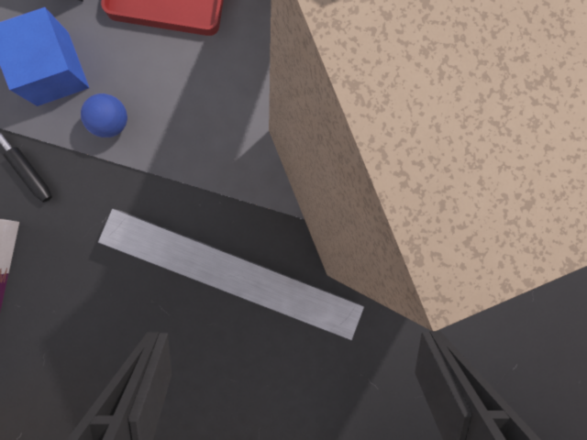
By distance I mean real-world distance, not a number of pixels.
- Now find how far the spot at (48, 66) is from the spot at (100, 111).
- 0.040 m.
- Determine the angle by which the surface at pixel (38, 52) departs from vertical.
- 90 deg.
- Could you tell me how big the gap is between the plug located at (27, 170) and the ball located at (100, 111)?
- 0.046 m.
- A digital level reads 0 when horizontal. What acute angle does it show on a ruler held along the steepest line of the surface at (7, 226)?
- 90 deg.
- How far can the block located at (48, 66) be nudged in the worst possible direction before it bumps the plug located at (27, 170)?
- 0.028 m.
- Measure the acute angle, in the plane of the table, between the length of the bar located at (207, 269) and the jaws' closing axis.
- 21 deg.
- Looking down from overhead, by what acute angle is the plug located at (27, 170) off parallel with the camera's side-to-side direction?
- 52 deg.
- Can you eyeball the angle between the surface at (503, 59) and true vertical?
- 90 deg.
